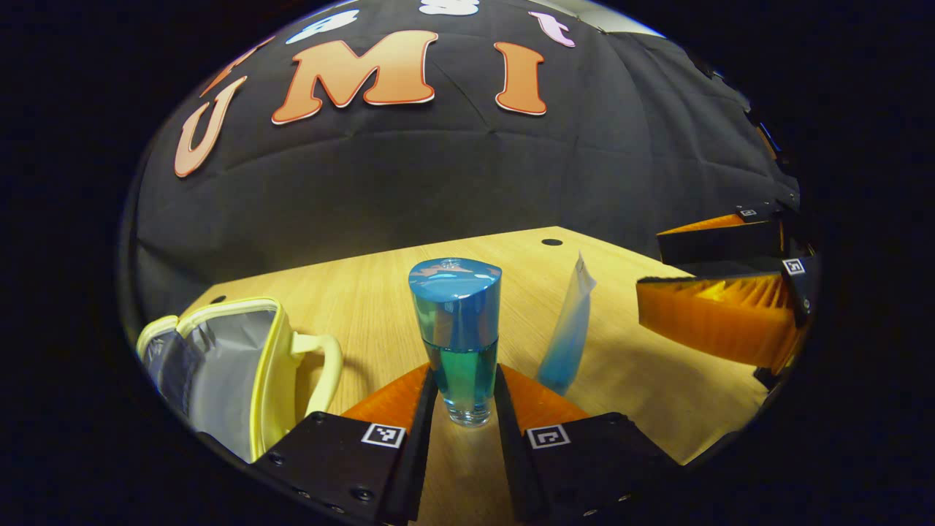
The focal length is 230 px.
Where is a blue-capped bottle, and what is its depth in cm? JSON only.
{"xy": [453, 282], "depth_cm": 9.0}
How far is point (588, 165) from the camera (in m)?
0.65
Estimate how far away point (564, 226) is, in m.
0.76
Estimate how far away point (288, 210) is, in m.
0.43
